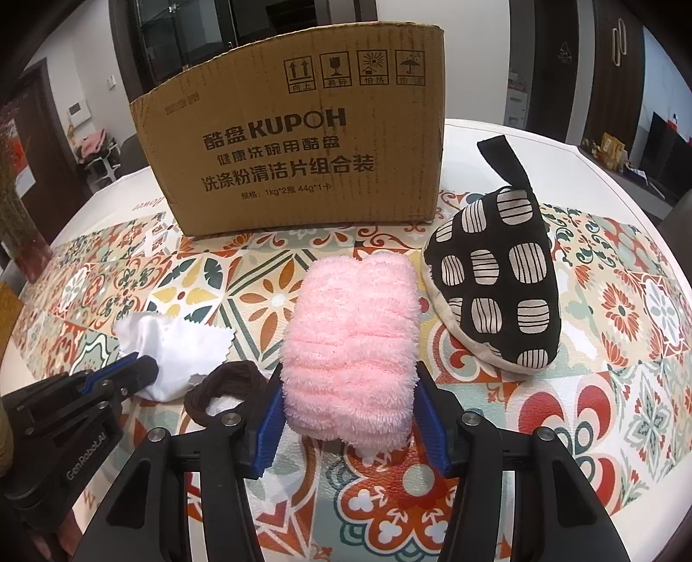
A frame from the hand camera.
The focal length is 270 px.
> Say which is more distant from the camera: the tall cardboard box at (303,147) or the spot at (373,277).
The tall cardboard box at (303,147).
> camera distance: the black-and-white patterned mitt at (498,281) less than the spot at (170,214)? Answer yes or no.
Yes.
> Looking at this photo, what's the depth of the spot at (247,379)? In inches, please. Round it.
5 inches.
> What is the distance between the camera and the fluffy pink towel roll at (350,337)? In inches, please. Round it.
4 inches.
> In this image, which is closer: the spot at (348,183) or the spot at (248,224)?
The spot at (348,183).
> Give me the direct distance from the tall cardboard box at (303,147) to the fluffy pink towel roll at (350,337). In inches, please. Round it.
5 inches.
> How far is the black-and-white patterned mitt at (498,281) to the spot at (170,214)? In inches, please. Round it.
14 inches.
